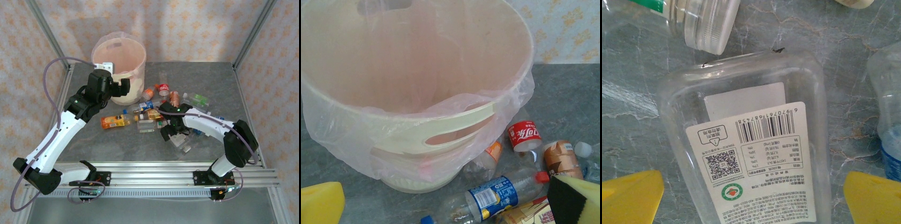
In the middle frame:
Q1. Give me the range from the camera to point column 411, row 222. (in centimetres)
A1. about 37.7 cm

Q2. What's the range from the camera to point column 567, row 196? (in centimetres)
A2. about 8.1 cm

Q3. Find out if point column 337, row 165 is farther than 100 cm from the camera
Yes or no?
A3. no

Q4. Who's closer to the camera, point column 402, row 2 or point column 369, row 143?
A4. point column 369, row 143

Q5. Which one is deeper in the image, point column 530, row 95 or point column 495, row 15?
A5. point column 495, row 15

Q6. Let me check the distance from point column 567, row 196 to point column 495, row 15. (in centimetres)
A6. about 26.9 cm

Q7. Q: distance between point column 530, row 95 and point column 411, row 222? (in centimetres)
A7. about 31.7 cm

